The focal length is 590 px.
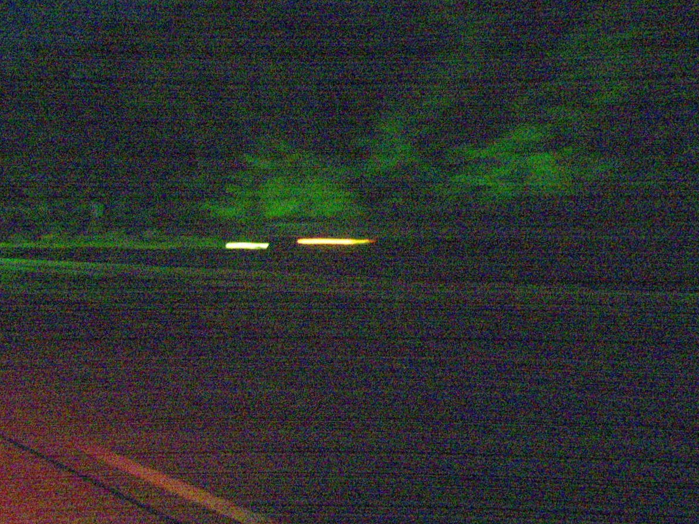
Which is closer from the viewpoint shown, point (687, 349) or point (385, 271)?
point (687, 349)

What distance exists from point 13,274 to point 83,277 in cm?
317

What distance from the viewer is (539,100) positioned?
2796 centimetres

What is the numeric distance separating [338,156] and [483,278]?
3069cm

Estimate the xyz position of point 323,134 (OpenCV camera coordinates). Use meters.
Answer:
(-1.67, -7.83, 36.79)

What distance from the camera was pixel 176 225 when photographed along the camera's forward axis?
39.0 meters

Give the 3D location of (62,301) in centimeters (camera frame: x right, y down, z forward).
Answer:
(-632, 86, 1247)

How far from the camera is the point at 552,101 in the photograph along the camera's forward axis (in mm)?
30490

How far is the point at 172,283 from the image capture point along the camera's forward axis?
36.7 ft

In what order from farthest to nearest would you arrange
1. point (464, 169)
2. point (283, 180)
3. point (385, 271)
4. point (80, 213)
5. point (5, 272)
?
point (80, 213)
point (283, 180)
point (464, 169)
point (5, 272)
point (385, 271)

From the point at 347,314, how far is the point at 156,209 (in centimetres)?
3670

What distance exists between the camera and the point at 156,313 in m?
10.5

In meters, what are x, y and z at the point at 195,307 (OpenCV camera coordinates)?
(-2.76, 0.80, 10.32)

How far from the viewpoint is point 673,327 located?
6.37m

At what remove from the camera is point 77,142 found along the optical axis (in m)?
50.5

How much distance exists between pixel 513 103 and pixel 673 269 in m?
22.5

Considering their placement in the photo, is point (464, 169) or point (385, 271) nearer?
point (385, 271)

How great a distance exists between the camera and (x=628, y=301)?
6.66 metres

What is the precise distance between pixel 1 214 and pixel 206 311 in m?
55.2

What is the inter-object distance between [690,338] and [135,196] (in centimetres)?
4284

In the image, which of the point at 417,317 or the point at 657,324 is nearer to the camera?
the point at 657,324

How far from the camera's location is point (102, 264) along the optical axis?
12430 mm

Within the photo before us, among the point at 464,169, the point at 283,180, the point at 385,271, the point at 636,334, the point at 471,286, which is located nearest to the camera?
the point at 636,334
